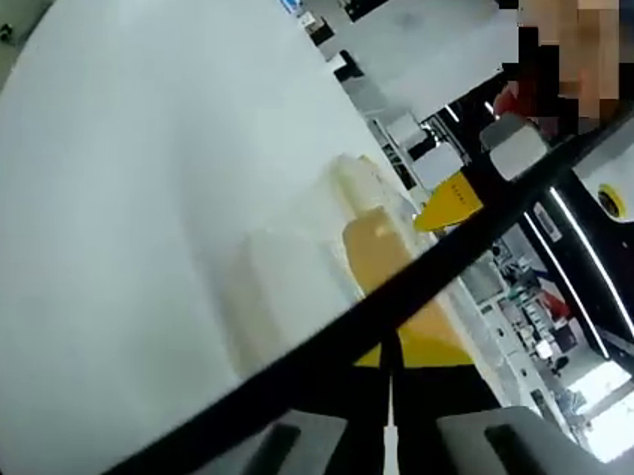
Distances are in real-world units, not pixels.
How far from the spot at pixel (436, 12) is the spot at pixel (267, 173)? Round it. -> 340 cm
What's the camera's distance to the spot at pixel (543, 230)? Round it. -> 387 cm
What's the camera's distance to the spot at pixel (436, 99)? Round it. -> 314 cm
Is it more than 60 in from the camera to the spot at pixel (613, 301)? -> yes
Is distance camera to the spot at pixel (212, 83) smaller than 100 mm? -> no
